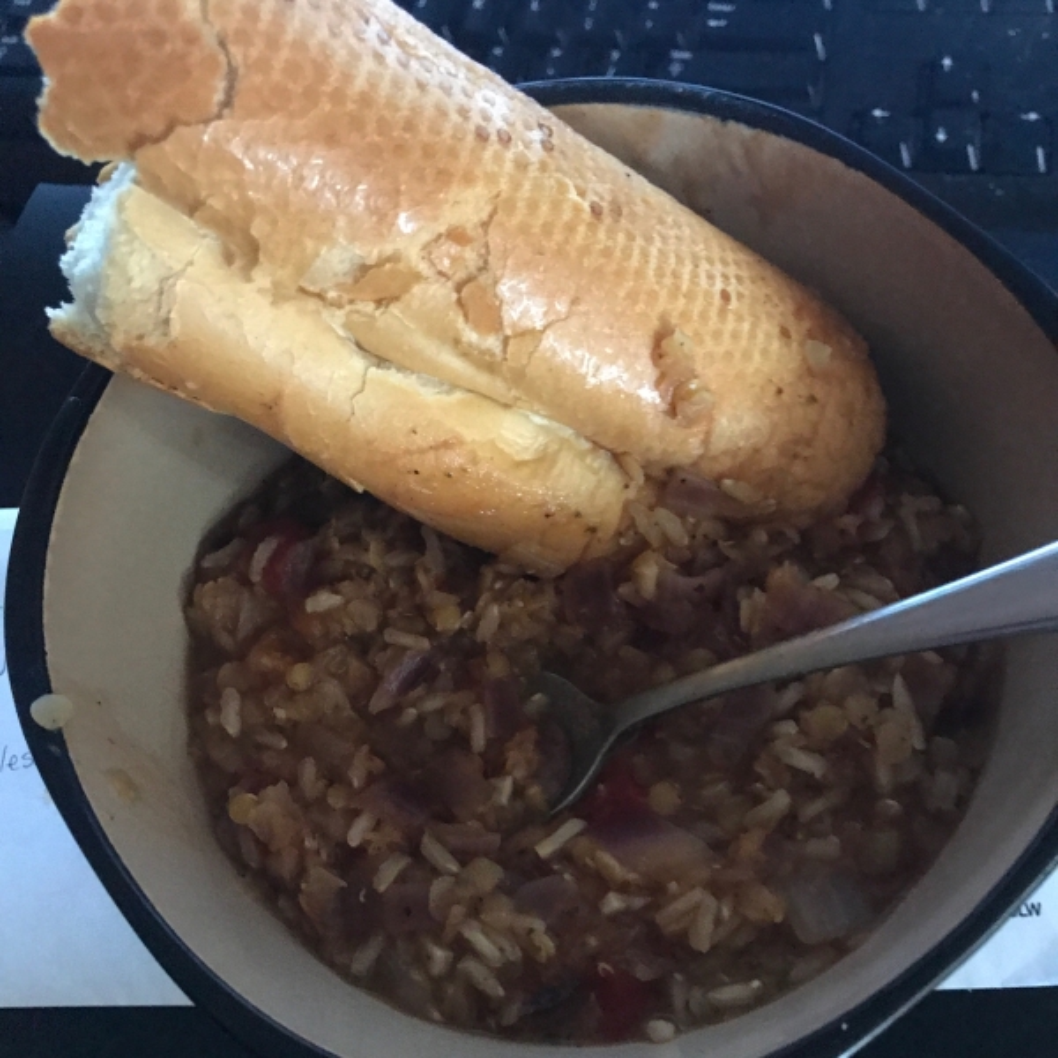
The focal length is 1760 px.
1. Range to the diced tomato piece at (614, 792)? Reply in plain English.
About 30.1 cm from the camera.
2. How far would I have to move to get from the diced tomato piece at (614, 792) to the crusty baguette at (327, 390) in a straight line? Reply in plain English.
8.5 cm
